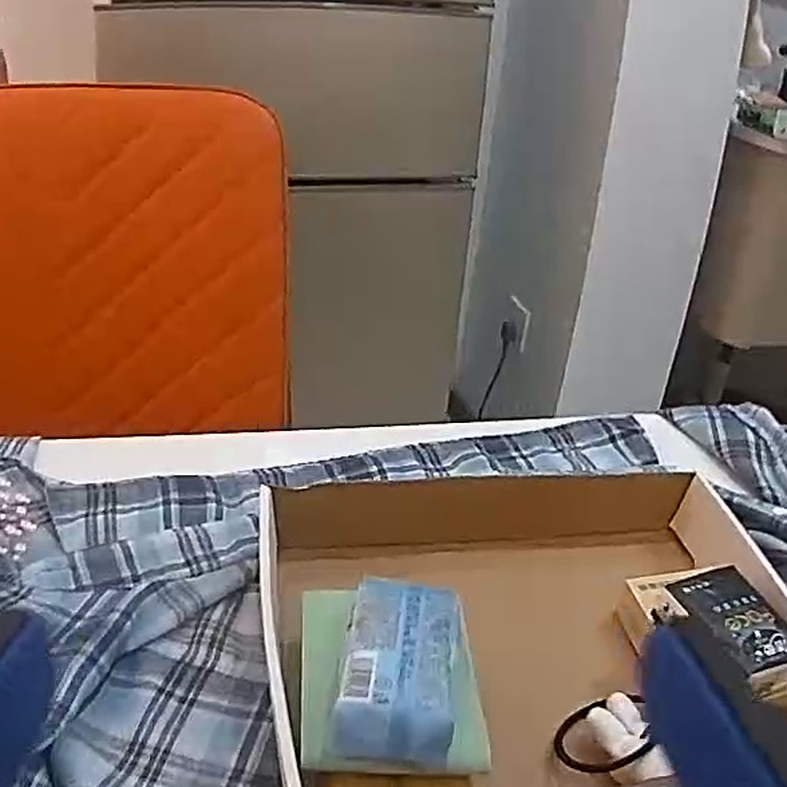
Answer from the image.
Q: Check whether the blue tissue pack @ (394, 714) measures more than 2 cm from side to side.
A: Yep.
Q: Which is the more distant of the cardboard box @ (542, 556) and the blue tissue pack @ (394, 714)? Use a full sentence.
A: Comparing the cardboard box @ (542, 556) with the blue tissue pack @ (394, 714), the object at greater depth is the cardboard box.
